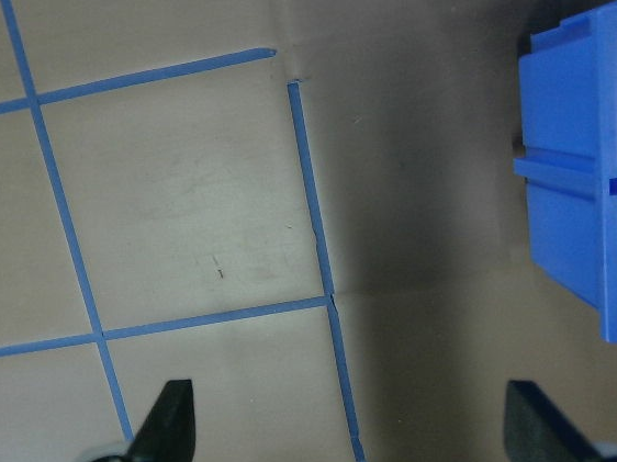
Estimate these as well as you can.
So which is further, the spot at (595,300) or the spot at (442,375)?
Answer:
The spot at (442,375).
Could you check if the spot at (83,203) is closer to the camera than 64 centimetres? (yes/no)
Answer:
Yes.
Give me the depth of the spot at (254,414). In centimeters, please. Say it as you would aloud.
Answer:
Fifty-three centimetres.
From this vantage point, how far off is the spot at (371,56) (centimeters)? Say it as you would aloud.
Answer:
Forty-five centimetres.
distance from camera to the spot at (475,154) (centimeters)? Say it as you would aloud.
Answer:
Forty-six centimetres.
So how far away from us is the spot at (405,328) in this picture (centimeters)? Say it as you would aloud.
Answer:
Fifty centimetres.
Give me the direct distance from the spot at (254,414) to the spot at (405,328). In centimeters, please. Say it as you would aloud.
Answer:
Eighteen centimetres.
